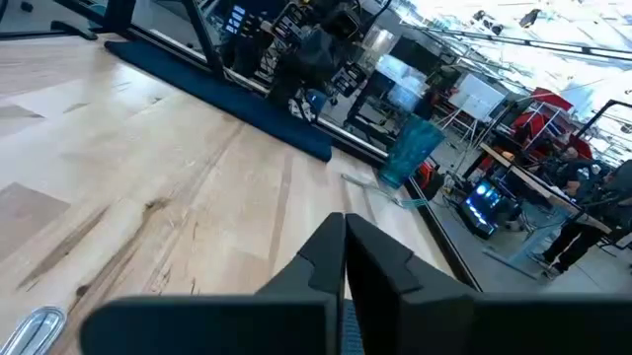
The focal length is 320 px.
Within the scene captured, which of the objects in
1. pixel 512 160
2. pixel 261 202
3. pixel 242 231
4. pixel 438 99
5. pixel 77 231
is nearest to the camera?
pixel 77 231

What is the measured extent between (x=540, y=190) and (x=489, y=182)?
55.0 cm

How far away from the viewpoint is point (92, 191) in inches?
11.30

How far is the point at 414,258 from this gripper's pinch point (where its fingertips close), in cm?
3.8

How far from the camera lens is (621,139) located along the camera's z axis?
311.6 centimetres

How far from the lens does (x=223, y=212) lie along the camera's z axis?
0.356m

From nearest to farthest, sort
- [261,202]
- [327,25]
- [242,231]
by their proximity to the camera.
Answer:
[242,231]
[261,202]
[327,25]

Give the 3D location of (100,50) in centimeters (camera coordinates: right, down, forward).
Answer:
(-37.0, -21.8, 54.7)

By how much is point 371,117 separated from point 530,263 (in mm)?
2221

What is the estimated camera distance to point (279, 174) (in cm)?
50.1

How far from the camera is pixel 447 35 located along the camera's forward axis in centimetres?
432.4

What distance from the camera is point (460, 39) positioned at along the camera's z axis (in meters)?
4.290

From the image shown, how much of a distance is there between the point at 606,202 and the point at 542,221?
0.507 meters

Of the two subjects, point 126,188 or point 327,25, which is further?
point 327,25

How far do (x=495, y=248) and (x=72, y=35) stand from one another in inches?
141.84

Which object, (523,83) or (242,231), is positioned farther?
(523,83)

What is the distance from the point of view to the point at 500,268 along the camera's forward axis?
2.823m

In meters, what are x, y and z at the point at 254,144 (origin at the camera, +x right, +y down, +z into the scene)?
(-0.103, -0.056, 0.546)

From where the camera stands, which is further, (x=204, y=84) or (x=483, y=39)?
(x=483, y=39)

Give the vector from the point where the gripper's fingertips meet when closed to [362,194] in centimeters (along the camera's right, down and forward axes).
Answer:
(8.0, 1.5, 49.5)

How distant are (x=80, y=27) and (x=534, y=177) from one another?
349.7 centimetres

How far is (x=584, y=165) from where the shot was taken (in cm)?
292.8

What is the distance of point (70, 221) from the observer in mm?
252

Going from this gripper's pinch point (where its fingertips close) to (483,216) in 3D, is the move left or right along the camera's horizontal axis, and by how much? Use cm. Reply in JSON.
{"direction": "right", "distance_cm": 170.2}

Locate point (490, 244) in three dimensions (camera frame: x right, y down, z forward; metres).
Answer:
(1.783, 0.680, 3.231)

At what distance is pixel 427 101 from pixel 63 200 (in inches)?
145.42

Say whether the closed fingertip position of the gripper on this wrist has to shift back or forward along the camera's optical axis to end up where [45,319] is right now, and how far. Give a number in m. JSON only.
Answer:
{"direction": "forward", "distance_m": 0.081}
